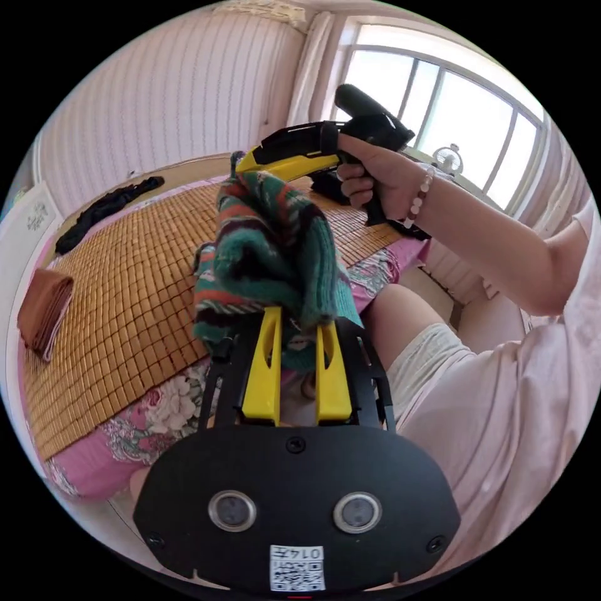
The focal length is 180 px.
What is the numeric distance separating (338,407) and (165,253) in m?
0.568

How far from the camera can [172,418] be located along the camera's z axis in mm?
210

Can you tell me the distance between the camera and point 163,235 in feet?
1.472

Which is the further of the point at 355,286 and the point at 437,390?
the point at 355,286

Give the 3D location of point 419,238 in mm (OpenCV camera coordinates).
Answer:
(607, -347, 746)

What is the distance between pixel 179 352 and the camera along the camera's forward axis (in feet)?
0.892

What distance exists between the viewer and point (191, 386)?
248mm

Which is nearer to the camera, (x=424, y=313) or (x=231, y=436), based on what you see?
(x=231, y=436)

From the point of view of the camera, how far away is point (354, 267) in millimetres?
499

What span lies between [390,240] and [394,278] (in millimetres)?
197

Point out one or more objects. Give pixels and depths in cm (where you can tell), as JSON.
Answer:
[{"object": "pink floral sheet", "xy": [168, 407], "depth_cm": 21.6}, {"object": "sweater", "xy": [270, 250]}, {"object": "bamboo mat", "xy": [124, 262]}]

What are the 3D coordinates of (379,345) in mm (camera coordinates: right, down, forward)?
(178, 91, 373)

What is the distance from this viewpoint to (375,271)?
0.517m

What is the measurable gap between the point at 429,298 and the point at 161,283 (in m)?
1.810

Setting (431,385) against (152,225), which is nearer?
(431,385)

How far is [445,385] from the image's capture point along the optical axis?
0.611 feet

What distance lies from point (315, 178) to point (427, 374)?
929mm

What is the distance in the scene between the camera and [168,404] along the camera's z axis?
218mm
